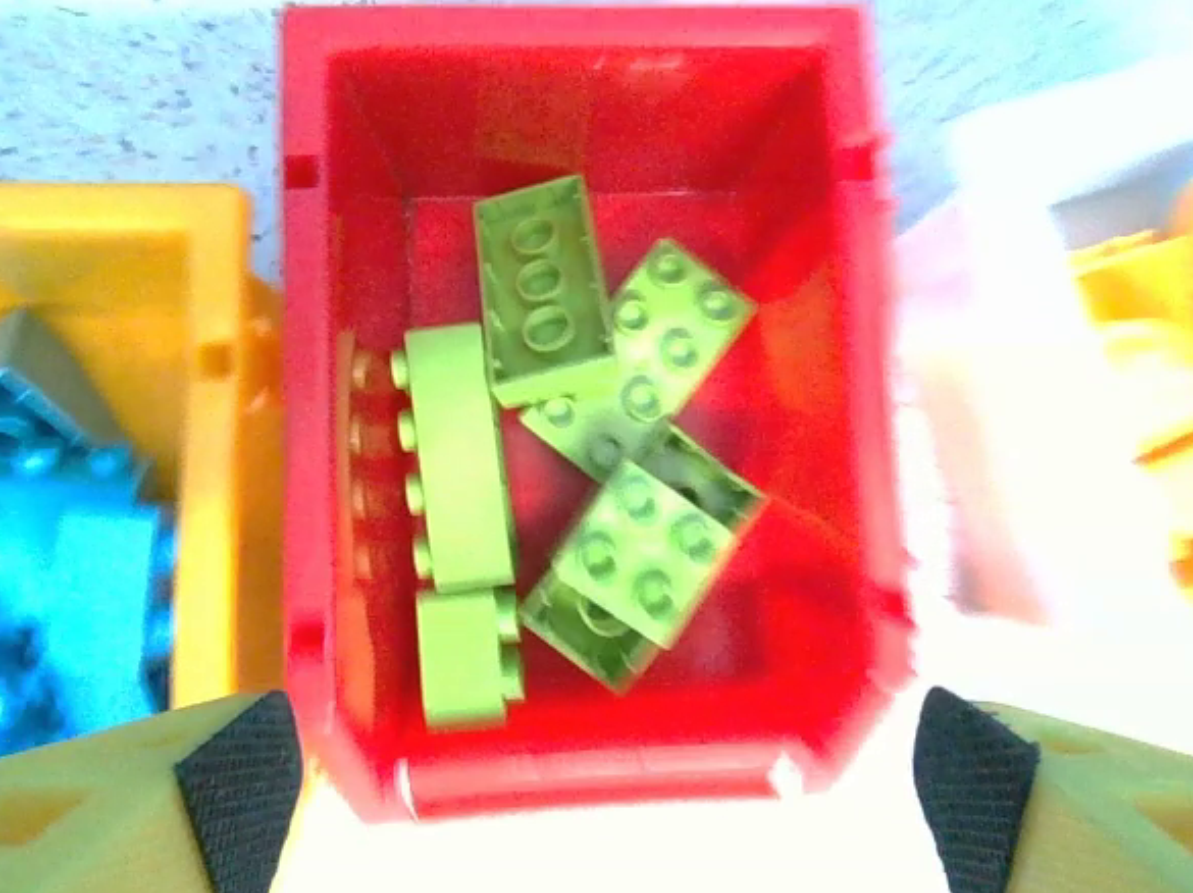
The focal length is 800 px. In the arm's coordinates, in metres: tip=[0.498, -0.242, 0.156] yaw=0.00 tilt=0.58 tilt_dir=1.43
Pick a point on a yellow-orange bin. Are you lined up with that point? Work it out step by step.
Yellow-orange bin: pixel (137, 274)
Spot straight below the gripper: (569, 625)
Gap right in the picture ≈ -0.100 m
Gap up in the picture ≈ 0.082 m
Picture right, in the arm's axes = (cos(yaw), sin(yaw)) = (cos(0.00), sin(0.00)) = (1.000, 0.000)
Picture up, in the arm's axes = (-sin(yaw), cos(yaw)) = (0.000, 1.000)
Move = gap right * picture right + gap up * picture up = -0.100 * (1.000, 0.000) + 0.082 * (0.000, 1.000) = (-0.100, 0.082) m
New position = tip + move = (0.498, -0.242) + (-0.100, 0.082) = (0.398, -0.160) m
Distance to move = sqrt((-0.100)^2 + 0.082^2) = 0.129 m
Lined up (within 0.02 m)? 0.129 >= 0.02, so no
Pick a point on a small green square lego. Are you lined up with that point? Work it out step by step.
Small green square lego: pixel (645, 551)
Spot straight below the gripper: (569, 625)
Gap right in the picture ≈ 0.017 m
Gap up in the picture ≈ 0.020 m
Picture right, in the arm's axes = (cos(yaw), sin(yaw)) = (cos(0.00), sin(0.00)) = (1.000, 0.000)
Picture up, in the arm's axes = (-sin(yaw), cos(yaw)) = (0.000, 1.000)
Move = gap right * picture right + gap up * picture up = 0.017 * (1.000, 0.000) + 0.020 * (0.000, 1.000) = (0.017, 0.020) m
New position = tip + move = (0.498, -0.242) + (0.017, 0.020) = (0.515, -0.222) m
Distance to move = sqrt(0.017^2 + 0.020^2) = 0.026 m
Lined up (within 0.02 m)? 0.026 >= 0.02, so no
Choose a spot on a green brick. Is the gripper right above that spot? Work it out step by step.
Green brick: pixel (541, 266)
Spot straight below the gripper: (569, 625)
Gap right in the picture ≈ -0.008 m
Gap up in the picture ≈ 0.093 m
Picture right, in the arm's axes = (cos(yaw), sin(yaw)) = (cos(0.00), sin(0.00)) = (1.000, 0.000)
Picture up, in the arm's axes = (-sin(yaw), cos(yaw)) = (0.000, 1.000)
Move = gap right * picture right + gap up * picture up = -0.008 * (1.000, 0.000) + 0.093 * (0.000, 1.000) = (-0.008, 0.093) m
New position = tip + move = (0.498, -0.242) + (-0.008, 0.093) = (0.490, -0.149) m
Distance to move = sqrt((-0.008)^2 + 0.093^2) = 0.093 m
Lined up (within 0.02 m)? 0.093 >= 0.02, so no
